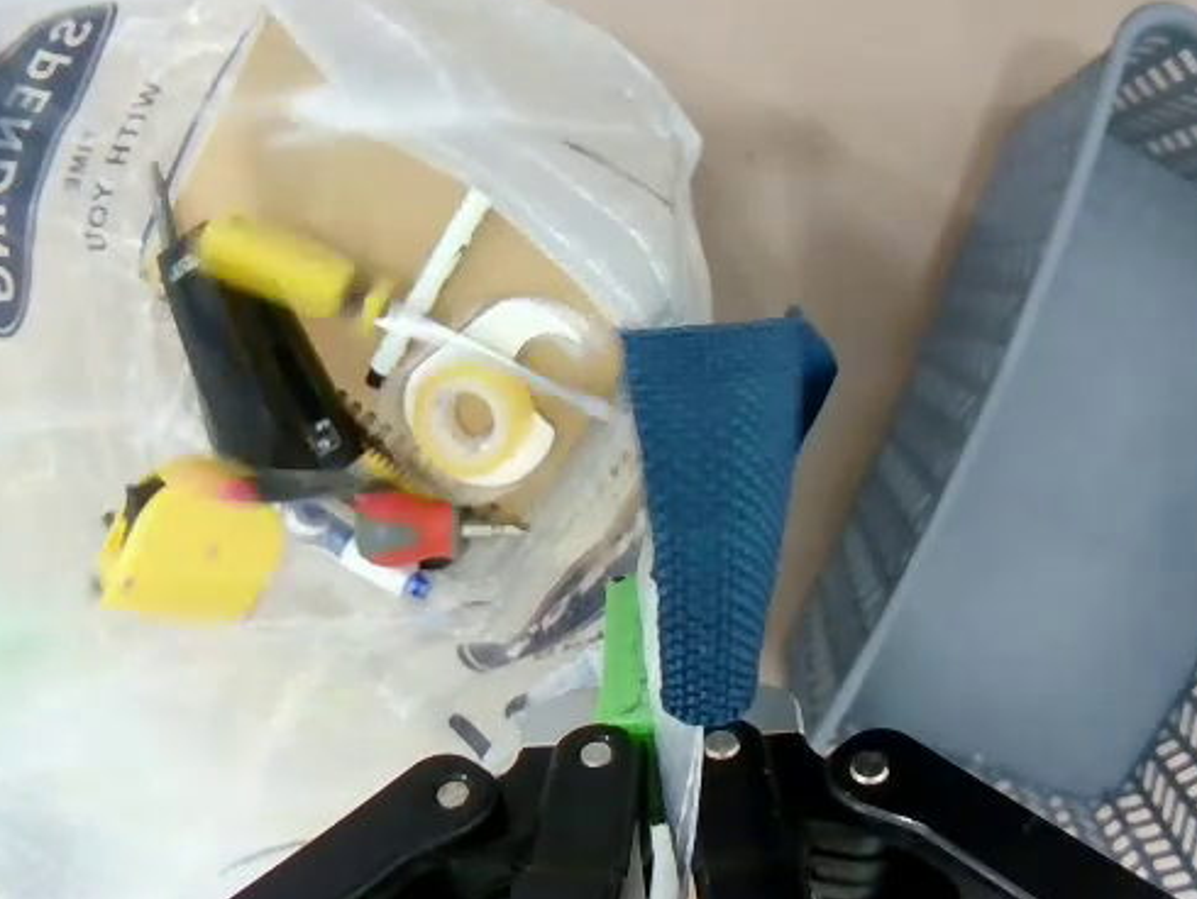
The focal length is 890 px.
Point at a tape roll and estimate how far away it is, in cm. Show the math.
Location: (462, 453)
Endpoints: (413, 403), (529, 441)
Apparent span = √((529 - 413)² + (441 - 403)²) = 122 px
Real span ≈ 4.8 cm
Distance = focal length × real span / apparent span = 890 × 4.8 / 122 = 35.0 cm
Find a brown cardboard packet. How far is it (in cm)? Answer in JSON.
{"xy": [365, 196], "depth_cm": 34.9}
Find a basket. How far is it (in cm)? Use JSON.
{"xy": [1083, 587], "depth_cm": 35.6}
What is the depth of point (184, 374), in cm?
35.8
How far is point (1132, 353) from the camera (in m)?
0.335
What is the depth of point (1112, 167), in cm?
32.2
